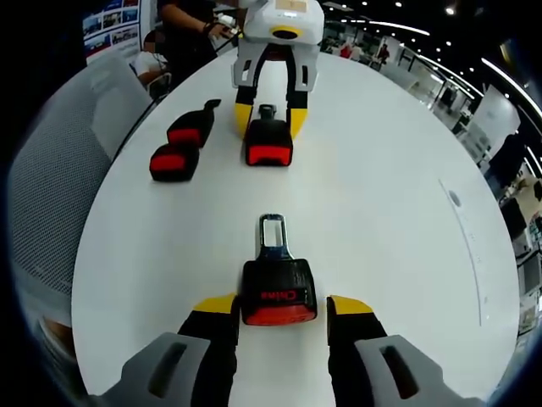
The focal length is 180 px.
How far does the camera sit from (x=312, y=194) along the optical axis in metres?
0.19

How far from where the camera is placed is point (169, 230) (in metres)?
0.15

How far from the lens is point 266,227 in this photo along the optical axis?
159 millimetres

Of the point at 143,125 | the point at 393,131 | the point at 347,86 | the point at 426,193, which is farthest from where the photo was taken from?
the point at 347,86

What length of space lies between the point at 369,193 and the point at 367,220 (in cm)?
4.0

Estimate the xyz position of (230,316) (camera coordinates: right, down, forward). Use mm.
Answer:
(-23, 54, 77)

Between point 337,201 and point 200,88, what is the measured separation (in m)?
0.41

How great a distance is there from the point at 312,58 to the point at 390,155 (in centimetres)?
20.1

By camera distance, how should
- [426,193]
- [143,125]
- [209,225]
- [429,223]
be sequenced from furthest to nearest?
[143,125], [426,193], [429,223], [209,225]

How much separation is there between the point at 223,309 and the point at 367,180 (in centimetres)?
21.4

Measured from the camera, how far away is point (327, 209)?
178 millimetres

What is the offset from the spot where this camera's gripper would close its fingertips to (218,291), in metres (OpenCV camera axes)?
(-0.050, 0.002, 0.001)

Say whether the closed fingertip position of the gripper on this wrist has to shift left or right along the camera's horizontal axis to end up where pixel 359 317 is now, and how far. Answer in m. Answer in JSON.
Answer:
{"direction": "right", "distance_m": 0.038}

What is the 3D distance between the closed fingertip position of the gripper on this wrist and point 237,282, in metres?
0.04

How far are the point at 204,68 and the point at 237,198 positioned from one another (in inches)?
24.44

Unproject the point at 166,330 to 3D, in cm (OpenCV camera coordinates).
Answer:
(-9.0, 9.8, 10.1)

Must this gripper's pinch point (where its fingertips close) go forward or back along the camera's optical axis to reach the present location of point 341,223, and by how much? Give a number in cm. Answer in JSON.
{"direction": "forward", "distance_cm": 4.6}

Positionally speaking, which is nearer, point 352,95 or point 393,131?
point 393,131

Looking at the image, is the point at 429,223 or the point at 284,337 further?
the point at 429,223

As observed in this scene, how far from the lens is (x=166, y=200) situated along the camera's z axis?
0.538 ft

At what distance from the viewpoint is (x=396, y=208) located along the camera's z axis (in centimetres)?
19.1

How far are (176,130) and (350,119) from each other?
0.30 meters

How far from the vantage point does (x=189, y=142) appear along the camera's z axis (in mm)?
185

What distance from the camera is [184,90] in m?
0.33

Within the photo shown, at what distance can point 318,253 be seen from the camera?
15.3 centimetres

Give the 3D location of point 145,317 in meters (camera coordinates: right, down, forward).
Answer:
(-0.112, 0.092, 0.102)

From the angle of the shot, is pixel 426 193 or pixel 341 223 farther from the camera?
pixel 426 193
